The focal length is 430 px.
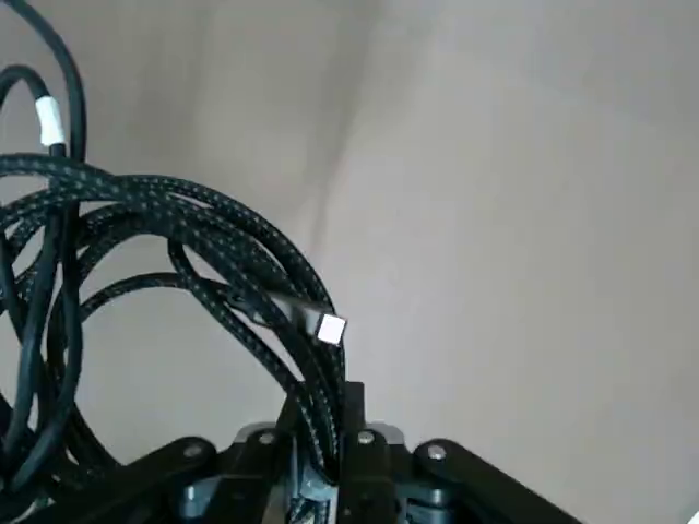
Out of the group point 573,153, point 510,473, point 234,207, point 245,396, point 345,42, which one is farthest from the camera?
point 510,473

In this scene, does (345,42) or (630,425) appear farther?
(630,425)

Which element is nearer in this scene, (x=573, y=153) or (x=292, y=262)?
(x=292, y=262)

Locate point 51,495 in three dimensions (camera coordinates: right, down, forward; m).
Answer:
(-0.097, 0.073, 0.136)

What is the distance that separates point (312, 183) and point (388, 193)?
0.058m

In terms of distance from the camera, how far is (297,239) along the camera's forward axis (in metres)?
0.342

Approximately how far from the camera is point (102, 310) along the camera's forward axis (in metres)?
0.360

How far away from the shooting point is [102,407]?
0.396 m

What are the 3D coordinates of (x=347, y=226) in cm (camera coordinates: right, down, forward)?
(-0.3, -3.3, 33.8)

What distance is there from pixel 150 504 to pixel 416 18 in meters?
0.307

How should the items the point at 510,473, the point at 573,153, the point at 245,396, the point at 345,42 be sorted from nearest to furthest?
the point at 345,42 → the point at 573,153 → the point at 245,396 → the point at 510,473

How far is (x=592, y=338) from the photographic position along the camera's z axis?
14.60 inches

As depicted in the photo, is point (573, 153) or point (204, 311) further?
point (204, 311)

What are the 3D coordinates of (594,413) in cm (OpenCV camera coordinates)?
(23.1, 13.8, 39.9)

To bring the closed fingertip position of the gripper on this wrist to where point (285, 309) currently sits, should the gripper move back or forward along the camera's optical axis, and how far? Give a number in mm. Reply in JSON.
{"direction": "back", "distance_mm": 32}

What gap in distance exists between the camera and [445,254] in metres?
0.345

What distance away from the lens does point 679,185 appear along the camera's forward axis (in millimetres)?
322

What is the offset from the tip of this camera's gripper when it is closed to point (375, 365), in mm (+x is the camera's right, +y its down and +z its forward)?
(30, 37, 226)

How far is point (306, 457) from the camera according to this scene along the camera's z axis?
130 millimetres

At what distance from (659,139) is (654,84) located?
0.039 metres

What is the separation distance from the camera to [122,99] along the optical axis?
305mm

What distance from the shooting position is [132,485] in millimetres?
90

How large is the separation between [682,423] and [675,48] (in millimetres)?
333

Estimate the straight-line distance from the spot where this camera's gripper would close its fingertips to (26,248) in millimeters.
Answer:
155

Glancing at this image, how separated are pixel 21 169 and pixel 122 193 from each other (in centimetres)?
3.6

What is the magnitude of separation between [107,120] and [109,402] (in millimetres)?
254

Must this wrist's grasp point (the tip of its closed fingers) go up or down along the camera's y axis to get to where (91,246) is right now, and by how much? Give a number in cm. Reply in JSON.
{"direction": "up", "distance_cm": 5.8}
